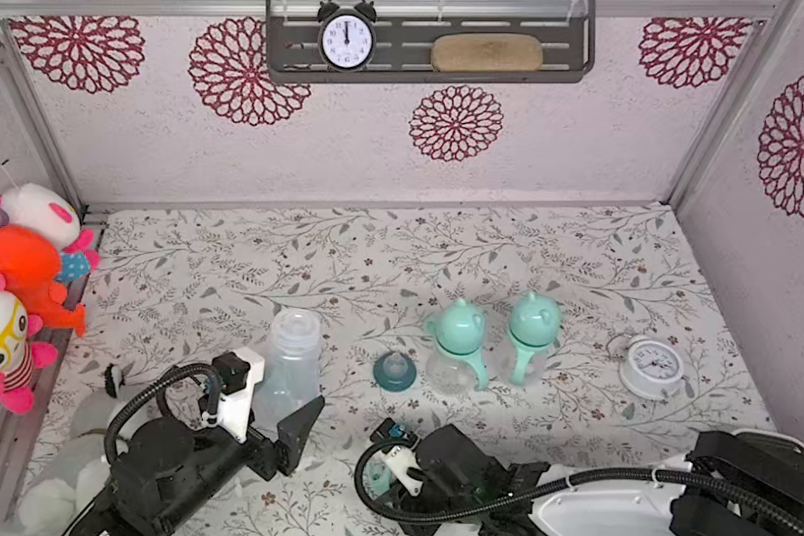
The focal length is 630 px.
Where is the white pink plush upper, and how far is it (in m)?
(38, 206), 0.953 m
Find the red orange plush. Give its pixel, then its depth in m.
(11, 252), 0.903 m
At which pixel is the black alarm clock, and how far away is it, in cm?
(347, 20), 90.7 cm
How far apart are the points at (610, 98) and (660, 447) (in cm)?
58.6
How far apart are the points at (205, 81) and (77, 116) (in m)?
0.247
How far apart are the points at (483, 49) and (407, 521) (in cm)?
65.6
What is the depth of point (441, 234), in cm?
119.5
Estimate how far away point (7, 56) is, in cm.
98.8
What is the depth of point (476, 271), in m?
1.145
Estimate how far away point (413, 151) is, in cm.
119.4
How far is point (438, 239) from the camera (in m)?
1.192
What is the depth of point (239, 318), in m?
1.073
